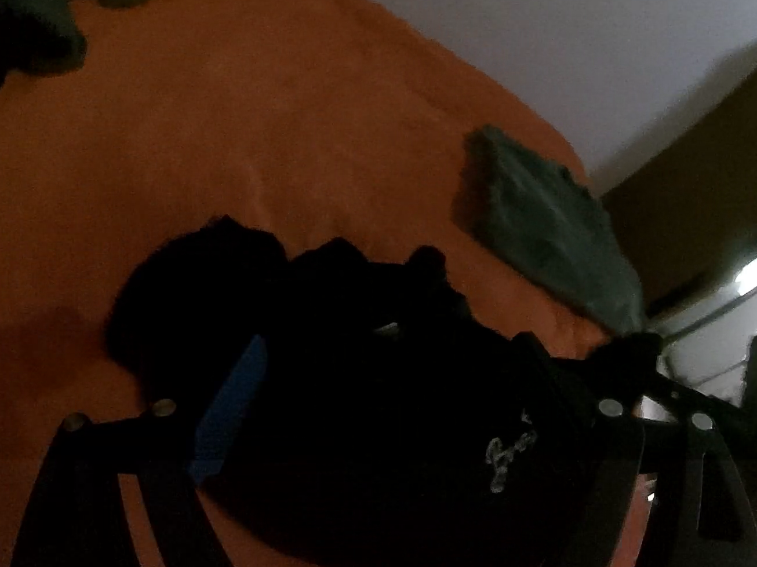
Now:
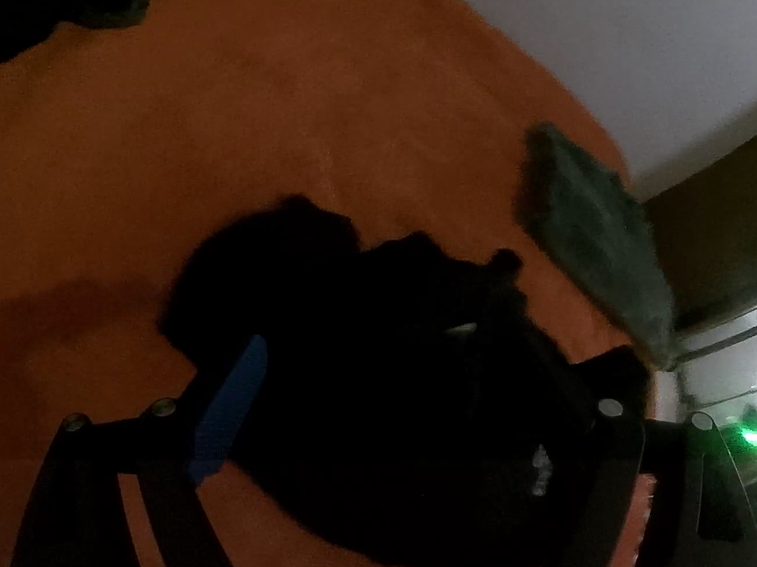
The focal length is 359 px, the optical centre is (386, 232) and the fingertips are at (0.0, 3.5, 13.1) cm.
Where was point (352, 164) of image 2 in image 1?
[287, 180]
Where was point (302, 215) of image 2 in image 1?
[229, 233]
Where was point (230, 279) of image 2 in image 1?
[168, 297]
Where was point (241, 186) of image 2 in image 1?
[178, 210]
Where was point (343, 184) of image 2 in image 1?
[277, 200]
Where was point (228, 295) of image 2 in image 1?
[167, 313]
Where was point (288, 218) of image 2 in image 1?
[215, 238]
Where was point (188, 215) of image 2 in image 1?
[128, 241]
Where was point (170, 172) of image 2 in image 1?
[111, 202]
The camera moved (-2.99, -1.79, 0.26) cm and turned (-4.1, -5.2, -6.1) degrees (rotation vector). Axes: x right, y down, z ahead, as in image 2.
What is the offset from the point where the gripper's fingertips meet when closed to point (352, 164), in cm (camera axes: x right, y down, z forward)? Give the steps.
Same point in image 1: (287, 180)
Lens distortion: too large to triangulate
Estimated depth ~ 36.4 cm
Right of the camera = (x - centre x) * depth / focal length = (352 - 386) * 36.4 / 359 = -3.4 cm
Down from the camera = (y - centre y) * depth / focal length = (164 - 232) * 36.4 / 359 = -6.9 cm
Offset = (right, down, depth) - fingertips = (-3.4, -6.9, 36.4) - (0.0, 3.5, 13.1) = (-3.4, -10.4, 23.3) cm
Would closing now pinch that exact spot? no
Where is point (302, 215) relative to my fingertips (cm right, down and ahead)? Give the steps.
Same point in image 1: (229, 233)
Lens distortion: too large to triangulate
Estimated depth ~ 30.9 cm
Right of the camera = (x - centre x) * depth / focal length = (302 - 386) * 30.9 / 359 = -7.2 cm
Down from the camera = (y - centre y) * depth / focal length = (215 - 232) * 30.9 / 359 = -1.5 cm
Offset = (right, down, depth) - fingertips = (-7.2, -1.5, 30.9) - (0.0, 3.5, 13.1) = (-7.2, -5.0, 17.8) cm
Would closing now pinch that exact spot? no
